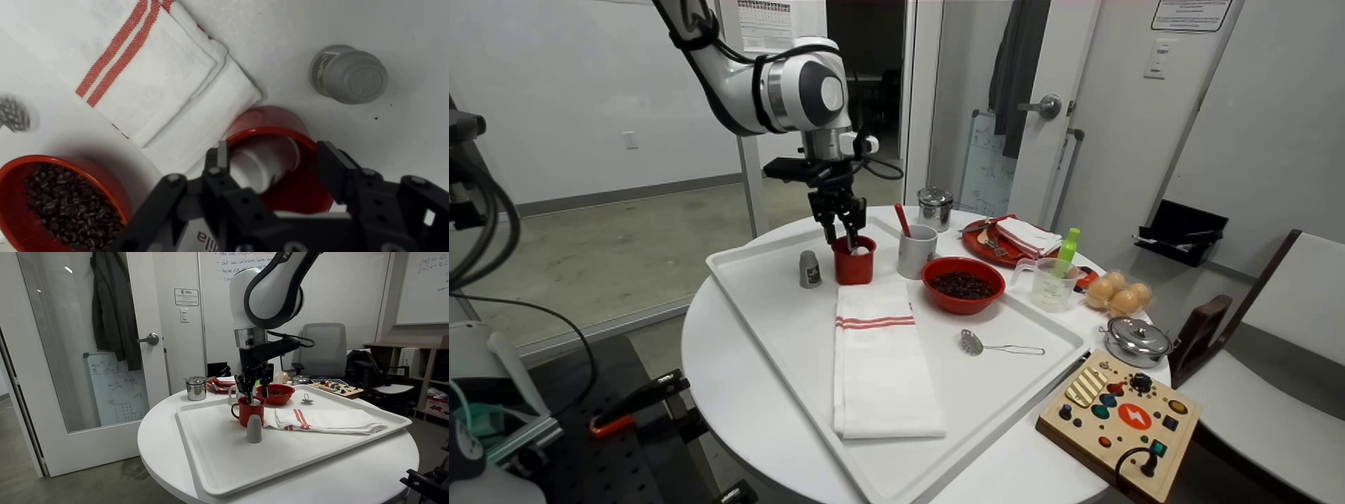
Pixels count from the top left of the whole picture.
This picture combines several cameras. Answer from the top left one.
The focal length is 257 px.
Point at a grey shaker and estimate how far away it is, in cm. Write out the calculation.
Position in the image: (354, 74)
Opposite edges: (340, 102), (357, 50)
Span in pixels = sqrt((357 - 340)^2 + (102 - 50)^2) = 55 px
Actual span ≈ 3.6 cm
Distance = focal length * actual span / span in pixels = 257 * 3.6 / 55 = 16.8 cm
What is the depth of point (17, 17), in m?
0.251
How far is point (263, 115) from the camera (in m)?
0.217
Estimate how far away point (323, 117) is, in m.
0.243
